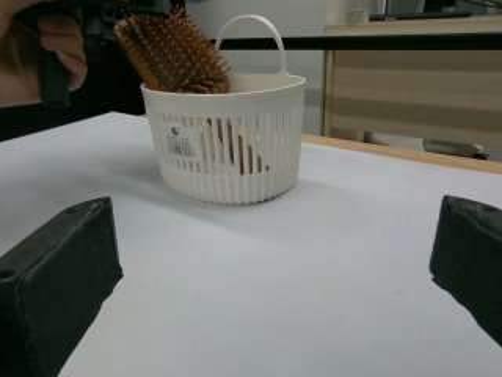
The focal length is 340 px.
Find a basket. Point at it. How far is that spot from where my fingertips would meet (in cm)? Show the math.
Where the fingertips would meet: at (270, 208), depth ≈ 11.2 cm
Basket: at (226, 157), depth ≈ 28.6 cm
Ahead = object depth − fingertip depth = 28.6 − 11.2 = 17.4 cm
Right of the fingertips ≈ -2.3 cm
Down from the fingertips ≈ -3.2 cm
Straight-line distance = √(ahead² + right² + down²) = √(17.4² + (-2.3)² + (-3.2)²) = 17.8 cm
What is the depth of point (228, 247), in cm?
25.6
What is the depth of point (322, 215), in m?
0.290
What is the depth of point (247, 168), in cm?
29.4
